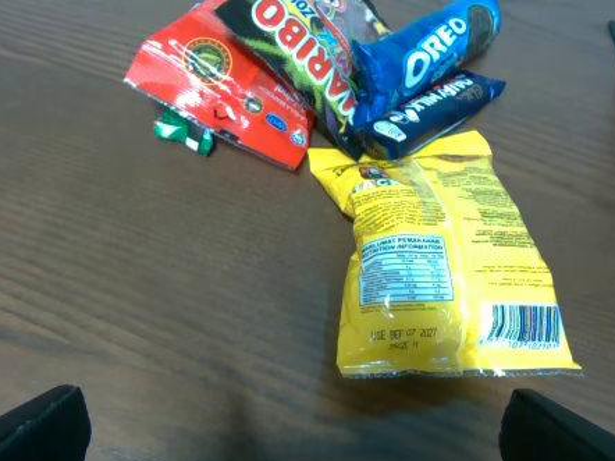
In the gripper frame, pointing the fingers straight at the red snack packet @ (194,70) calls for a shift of 0.057 m to the left and 0.051 m up.
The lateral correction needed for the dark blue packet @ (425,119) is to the right.
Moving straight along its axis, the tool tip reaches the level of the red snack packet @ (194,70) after 0.212 m.
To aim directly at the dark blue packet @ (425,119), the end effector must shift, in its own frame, up.
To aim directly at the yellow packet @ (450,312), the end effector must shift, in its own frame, down.
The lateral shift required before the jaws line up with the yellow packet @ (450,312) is 0.068 m to the right.
